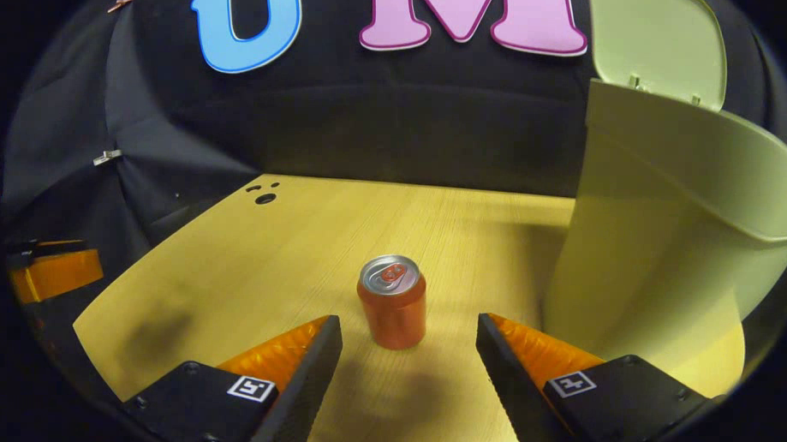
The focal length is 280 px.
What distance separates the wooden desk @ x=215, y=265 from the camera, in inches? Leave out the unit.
16.0
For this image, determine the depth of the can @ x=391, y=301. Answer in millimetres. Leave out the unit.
224
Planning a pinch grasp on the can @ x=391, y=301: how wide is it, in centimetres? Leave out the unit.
5.7
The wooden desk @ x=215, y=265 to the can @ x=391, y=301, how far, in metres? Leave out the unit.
0.384
